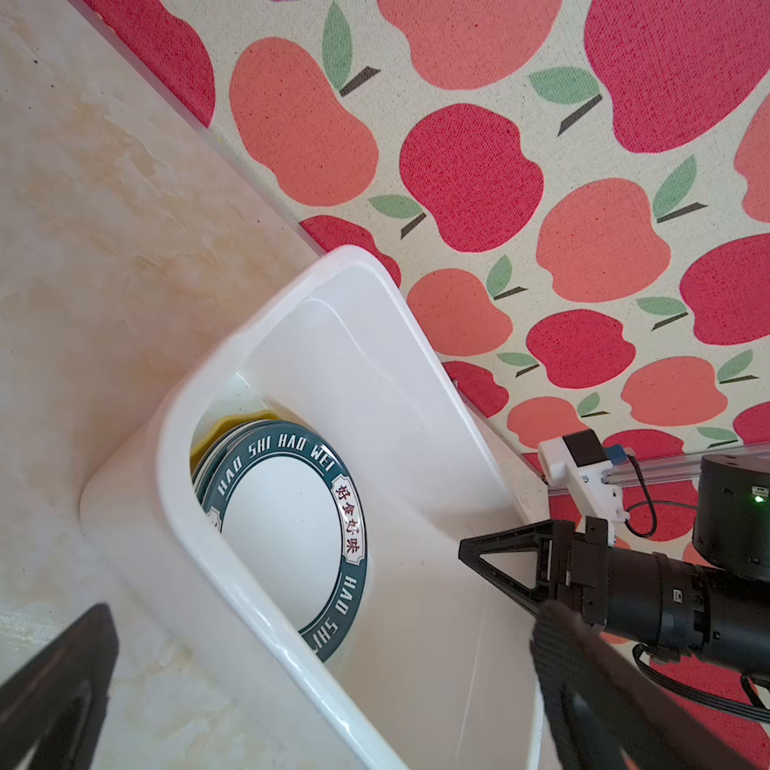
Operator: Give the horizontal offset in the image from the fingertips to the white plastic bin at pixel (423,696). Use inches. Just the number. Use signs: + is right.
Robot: +3.1
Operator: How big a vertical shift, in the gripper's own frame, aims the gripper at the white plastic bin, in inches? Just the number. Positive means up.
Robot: -11.3
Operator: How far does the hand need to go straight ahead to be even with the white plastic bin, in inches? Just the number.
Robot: 5.5
